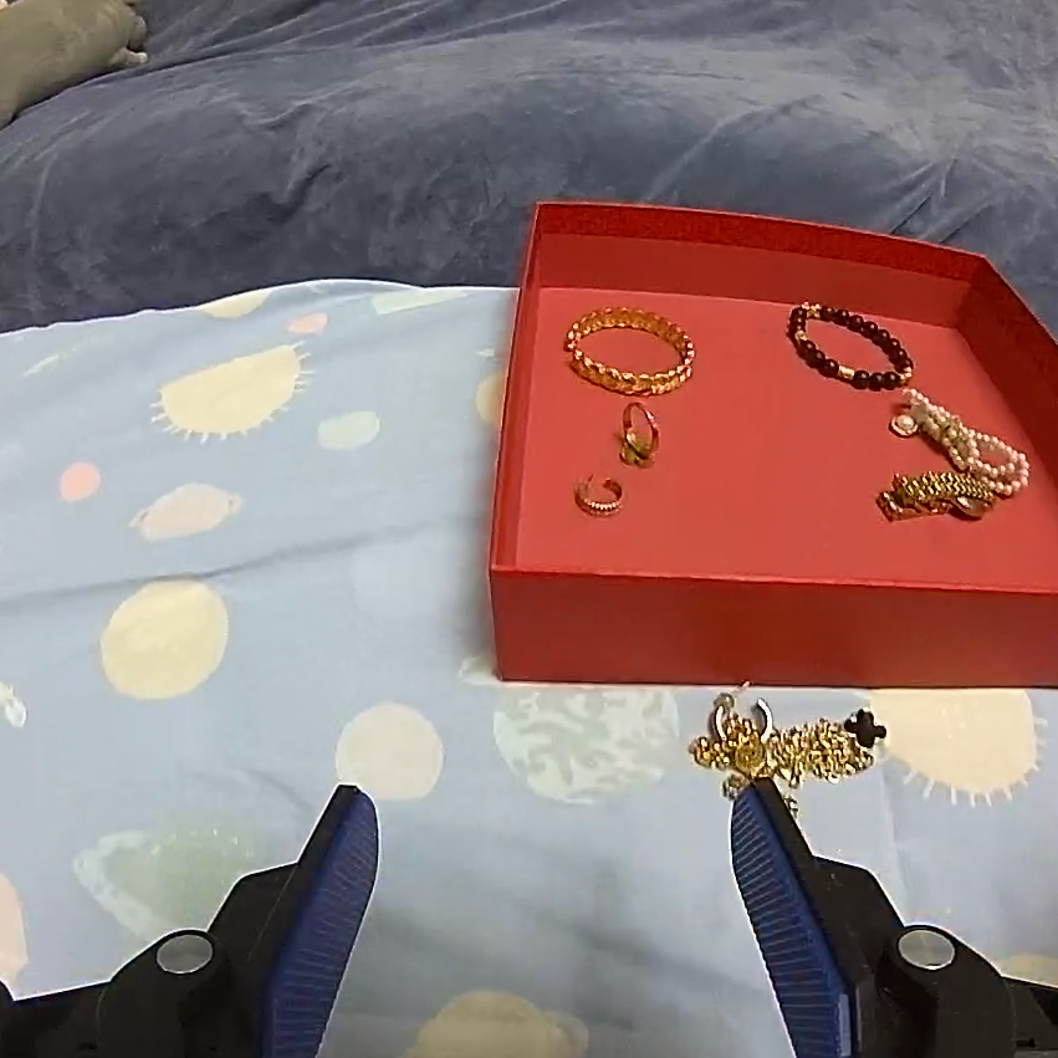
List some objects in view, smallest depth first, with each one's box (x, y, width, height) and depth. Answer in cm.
- gold chain necklace: [689, 692, 195, 106]; 21.0 cm
- gold earring: [619, 403, 41, 66]; 28.9 cm

